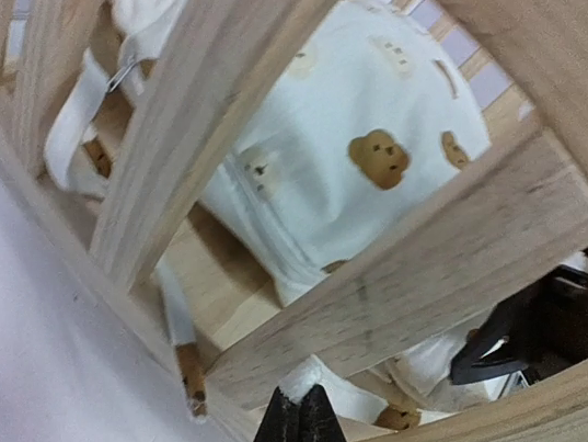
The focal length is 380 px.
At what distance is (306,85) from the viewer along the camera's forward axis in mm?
190

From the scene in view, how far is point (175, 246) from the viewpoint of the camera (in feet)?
0.671

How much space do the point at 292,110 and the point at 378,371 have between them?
6.27 inches

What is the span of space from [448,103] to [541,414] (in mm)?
221

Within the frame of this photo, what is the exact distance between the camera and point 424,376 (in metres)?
0.209

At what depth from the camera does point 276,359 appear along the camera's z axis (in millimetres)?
116

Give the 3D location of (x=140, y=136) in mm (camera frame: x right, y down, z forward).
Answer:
(-44, -24, 99)

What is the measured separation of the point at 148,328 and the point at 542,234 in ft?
0.494

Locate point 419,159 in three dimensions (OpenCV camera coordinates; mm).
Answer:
(75, -36, 213)

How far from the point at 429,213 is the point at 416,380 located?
0.174 metres

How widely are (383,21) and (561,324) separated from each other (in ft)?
0.787

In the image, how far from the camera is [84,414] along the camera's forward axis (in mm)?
200

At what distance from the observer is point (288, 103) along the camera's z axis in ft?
0.612

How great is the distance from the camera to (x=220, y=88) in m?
0.080

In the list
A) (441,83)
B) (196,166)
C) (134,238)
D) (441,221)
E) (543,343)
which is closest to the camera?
(441,221)

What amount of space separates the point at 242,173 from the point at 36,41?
0.414ft

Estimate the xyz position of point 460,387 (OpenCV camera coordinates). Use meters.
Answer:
(0.106, 0.108, 0.208)

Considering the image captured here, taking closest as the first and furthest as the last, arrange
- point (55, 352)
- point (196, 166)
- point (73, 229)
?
point (196, 166) < point (73, 229) < point (55, 352)

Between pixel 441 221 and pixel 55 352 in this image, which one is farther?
pixel 55 352

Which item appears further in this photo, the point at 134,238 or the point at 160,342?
the point at 160,342

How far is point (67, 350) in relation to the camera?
0.217 metres

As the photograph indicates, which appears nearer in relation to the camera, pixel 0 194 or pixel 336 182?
pixel 336 182

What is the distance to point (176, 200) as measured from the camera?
109 millimetres
